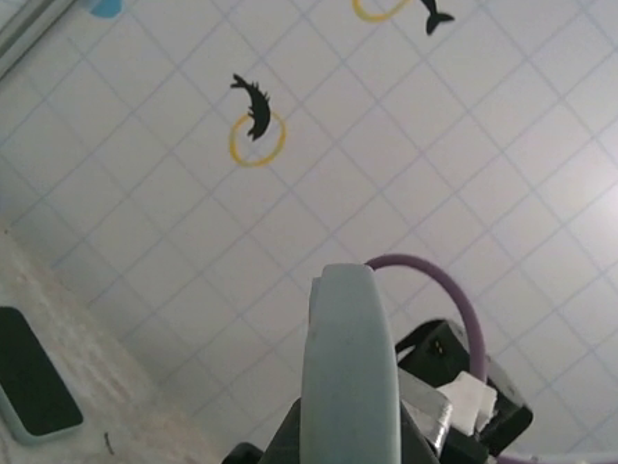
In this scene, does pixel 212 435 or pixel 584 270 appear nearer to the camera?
pixel 584 270

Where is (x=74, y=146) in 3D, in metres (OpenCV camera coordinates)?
(-0.309, -0.113, 0.733)

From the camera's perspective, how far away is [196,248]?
737 millimetres

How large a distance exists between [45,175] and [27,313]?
0.224 meters

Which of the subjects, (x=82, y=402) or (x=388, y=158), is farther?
(x=388, y=158)

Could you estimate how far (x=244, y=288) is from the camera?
2.422ft

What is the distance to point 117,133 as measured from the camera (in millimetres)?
725

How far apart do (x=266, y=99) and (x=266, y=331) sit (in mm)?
309

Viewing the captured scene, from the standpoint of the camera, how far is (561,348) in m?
0.714

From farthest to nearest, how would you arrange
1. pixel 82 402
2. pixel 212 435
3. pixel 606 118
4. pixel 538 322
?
pixel 212 435 → pixel 538 322 → pixel 606 118 → pixel 82 402

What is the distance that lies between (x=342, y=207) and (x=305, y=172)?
66 mm

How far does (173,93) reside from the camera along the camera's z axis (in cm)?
71.1

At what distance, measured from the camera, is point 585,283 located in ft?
2.293

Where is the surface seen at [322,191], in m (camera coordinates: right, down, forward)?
(0.018, -0.052, 0.712)

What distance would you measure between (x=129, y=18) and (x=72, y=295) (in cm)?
35.5

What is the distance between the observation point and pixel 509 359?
722 mm

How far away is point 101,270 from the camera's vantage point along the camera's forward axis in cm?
75.2

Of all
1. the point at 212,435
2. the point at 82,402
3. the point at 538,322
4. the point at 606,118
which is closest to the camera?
the point at 82,402

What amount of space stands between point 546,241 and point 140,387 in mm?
542

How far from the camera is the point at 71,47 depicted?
0.714m

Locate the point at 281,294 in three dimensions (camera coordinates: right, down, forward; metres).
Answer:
(-0.035, 0.084, 0.734)

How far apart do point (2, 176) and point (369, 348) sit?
79.8cm

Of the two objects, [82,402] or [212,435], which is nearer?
[82,402]
